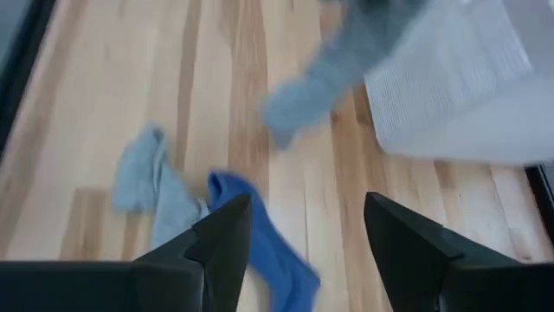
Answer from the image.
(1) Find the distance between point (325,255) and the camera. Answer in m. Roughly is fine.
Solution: 0.30 m
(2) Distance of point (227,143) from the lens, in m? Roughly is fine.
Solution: 0.31 m
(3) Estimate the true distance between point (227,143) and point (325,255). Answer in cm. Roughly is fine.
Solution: 16 cm
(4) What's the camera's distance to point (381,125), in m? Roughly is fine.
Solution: 0.38 m
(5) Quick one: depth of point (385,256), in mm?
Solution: 87 mm
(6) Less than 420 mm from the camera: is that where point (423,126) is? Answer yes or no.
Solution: yes
